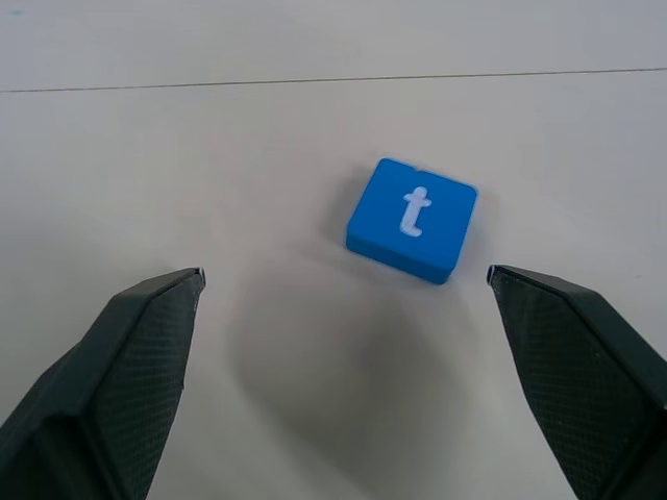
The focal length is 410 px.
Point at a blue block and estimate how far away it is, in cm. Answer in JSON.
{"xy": [411, 218], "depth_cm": 12.9}
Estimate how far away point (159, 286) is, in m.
0.081
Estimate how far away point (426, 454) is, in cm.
10.1
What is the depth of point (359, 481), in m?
0.100
